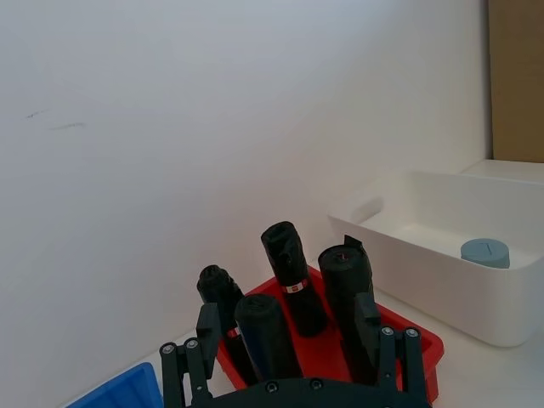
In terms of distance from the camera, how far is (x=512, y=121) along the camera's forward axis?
0.755 meters

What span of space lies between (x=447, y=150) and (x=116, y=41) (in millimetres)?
697

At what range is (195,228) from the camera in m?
0.509

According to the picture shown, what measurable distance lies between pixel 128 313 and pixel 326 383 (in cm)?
43.6

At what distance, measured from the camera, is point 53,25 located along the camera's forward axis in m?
0.390

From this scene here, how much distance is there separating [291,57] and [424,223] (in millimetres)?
370

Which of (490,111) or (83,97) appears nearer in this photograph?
(83,97)

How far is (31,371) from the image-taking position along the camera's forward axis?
16.88 inches

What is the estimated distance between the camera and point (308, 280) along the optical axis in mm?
421

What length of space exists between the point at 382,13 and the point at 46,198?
2.048ft

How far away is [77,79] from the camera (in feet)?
1.346

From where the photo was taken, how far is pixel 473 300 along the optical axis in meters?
0.347

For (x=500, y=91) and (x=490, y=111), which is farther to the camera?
(x=490, y=111)

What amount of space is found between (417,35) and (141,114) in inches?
21.87

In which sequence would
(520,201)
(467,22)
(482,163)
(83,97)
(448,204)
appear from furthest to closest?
(482,163), (467,22), (448,204), (520,201), (83,97)

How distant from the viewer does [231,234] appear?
0.540 meters

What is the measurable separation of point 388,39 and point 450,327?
51.2 cm

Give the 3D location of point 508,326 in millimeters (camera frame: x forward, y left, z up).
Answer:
(336, -238, -129)

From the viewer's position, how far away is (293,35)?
53.8 cm

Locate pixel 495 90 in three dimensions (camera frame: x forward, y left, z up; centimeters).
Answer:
(77.0, -51.4, 25.3)

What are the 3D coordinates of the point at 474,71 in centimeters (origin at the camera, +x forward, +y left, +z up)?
(76.7, -46.4, 29.5)

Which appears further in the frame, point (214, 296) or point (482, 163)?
point (482, 163)

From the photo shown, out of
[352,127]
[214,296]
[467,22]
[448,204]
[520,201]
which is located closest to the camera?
[214,296]
